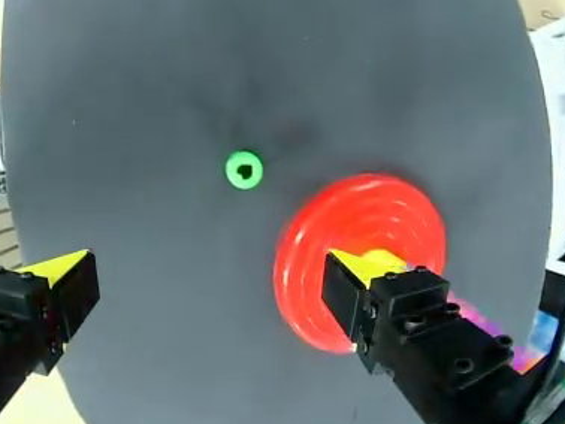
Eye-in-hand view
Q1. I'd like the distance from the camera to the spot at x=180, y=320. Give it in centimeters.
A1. 27.5

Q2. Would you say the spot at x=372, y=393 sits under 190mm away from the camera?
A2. No

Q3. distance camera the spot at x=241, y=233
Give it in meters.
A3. 0.269

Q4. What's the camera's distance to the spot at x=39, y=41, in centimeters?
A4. 20.4

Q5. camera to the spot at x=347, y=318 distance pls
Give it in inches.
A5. 3.7

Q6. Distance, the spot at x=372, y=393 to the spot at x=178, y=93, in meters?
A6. 0.396

